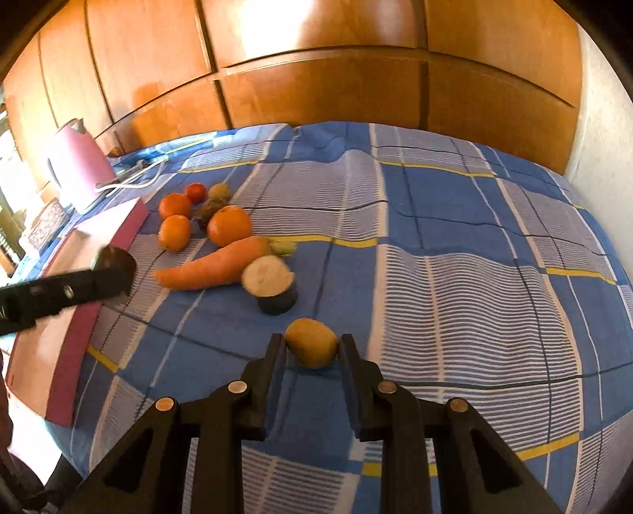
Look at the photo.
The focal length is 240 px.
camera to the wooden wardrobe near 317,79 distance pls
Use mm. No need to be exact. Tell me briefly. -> Looks like 330 millimetres.
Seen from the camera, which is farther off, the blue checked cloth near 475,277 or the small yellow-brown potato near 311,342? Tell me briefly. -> The blue checked cloth is further.
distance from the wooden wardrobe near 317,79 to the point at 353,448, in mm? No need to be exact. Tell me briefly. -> Around 494 millimetres.
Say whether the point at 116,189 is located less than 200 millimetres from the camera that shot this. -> No
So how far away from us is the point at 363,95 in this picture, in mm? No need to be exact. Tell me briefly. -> I'd say 338 millimetres.
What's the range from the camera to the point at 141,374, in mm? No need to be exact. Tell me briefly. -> It's roughly 132 millimetres from the lens.
